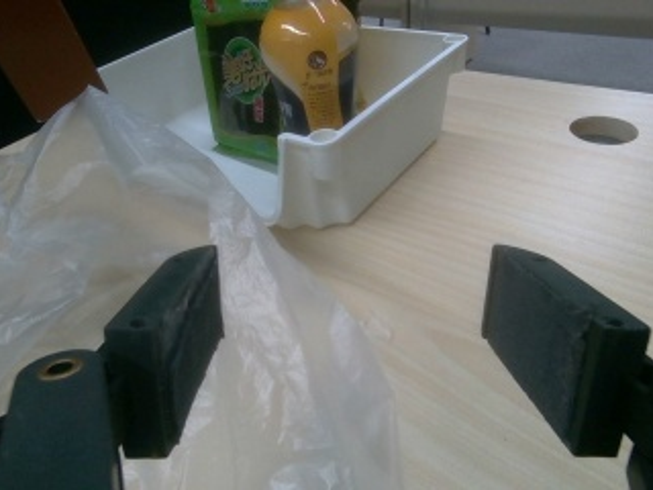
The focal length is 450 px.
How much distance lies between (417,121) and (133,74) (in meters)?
0.283

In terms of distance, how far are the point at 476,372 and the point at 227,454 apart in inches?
4.99

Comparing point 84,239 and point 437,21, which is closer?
point 84,239

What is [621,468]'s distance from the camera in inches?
7.35

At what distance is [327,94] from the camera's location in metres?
0.270

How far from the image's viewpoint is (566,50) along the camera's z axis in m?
2.125

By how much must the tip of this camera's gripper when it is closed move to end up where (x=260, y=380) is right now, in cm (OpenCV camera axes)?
(-3.9, 6.1, 10.7)

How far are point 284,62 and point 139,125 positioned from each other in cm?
10.6

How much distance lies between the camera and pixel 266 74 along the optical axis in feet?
1.129

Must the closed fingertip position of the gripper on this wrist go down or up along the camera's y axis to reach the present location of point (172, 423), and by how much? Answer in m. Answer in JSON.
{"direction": "down", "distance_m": 0.022}

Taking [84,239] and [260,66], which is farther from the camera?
[260,66]

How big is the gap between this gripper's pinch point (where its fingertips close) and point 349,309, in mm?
153

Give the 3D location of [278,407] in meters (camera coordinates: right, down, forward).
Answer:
(-0.022, 0.075, 0.205)

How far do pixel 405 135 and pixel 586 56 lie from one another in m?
2.206

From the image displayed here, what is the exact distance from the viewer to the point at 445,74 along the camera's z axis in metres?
0.341

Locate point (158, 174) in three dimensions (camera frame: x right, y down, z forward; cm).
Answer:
(-6.5, -2.7, 16.8)

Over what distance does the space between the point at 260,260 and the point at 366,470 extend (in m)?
0.109

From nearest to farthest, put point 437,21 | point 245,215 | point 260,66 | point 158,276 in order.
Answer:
point 158,276, point 245,215, point 260,66, point 437,21

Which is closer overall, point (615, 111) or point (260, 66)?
point (260, 66)

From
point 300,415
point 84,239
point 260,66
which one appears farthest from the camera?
point 260,66

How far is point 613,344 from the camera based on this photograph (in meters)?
0.067

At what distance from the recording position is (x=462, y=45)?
0.342 meters

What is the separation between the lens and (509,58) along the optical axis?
2135 millimetres

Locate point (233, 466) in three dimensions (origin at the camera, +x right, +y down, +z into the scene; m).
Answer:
(-0.042, 0.100, 0.198)

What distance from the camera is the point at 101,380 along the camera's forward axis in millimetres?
59

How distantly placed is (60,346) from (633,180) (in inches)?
15.59

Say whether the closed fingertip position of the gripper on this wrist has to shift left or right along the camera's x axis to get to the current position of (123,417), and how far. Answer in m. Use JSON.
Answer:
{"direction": "left", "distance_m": 0.036}
